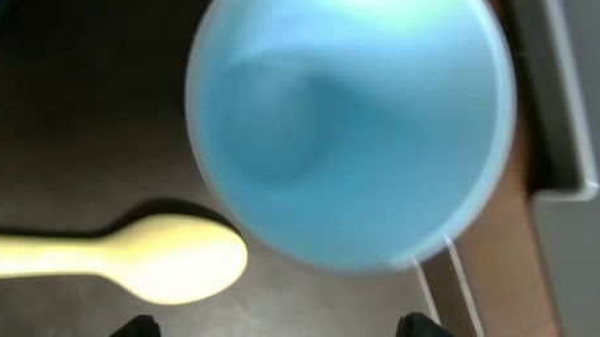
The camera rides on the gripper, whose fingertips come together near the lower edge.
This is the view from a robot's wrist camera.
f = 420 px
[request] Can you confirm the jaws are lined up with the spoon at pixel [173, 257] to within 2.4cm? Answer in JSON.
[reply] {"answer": false}
